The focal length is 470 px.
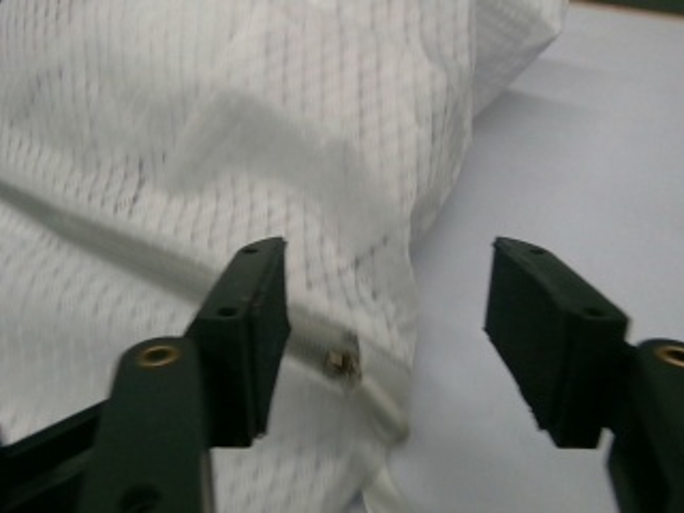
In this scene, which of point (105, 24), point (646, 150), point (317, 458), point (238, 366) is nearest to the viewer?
point (238, 366)

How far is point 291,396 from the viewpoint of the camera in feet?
0.50

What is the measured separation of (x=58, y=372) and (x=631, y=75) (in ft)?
1.19

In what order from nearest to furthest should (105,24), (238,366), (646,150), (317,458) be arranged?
(238,366) < (317,458) < (105,24) < (646,150)

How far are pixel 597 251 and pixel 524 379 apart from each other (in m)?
0.14

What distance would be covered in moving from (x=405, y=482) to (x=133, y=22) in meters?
0.19

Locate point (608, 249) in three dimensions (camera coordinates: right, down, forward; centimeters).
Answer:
(11.6, -0.3, 19.9)

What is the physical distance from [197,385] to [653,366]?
0.206ft

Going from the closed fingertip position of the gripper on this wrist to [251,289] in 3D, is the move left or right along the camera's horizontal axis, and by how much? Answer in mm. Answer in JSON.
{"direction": "left", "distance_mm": 26}

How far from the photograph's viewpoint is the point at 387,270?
150 mm

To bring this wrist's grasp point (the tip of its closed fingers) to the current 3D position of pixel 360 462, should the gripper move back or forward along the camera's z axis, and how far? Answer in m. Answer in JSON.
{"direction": "forward", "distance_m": 0.029}

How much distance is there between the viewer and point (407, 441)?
148 millimetres

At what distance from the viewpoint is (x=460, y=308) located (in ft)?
0.59

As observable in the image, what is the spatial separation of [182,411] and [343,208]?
0.10 meters

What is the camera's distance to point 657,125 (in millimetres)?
263

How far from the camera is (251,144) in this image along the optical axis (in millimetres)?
162

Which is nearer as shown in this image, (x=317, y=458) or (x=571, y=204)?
(x=317, y=458)

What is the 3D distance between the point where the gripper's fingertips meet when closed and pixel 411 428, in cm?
6.4

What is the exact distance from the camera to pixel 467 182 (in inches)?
9.17

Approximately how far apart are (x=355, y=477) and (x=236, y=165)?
0.364ft

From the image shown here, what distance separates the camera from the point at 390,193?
0.15 m

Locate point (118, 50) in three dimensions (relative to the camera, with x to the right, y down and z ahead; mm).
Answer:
(-88, -81, 183)

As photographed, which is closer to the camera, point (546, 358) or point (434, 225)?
point (546, 358)

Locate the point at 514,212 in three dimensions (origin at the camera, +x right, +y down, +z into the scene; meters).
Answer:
(0.081, -0.021, 0.217)

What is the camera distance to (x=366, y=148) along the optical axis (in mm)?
151

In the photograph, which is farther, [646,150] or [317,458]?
[646,150]

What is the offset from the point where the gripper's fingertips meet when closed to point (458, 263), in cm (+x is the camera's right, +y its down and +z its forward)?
(3.9, -0.3, 8.4)
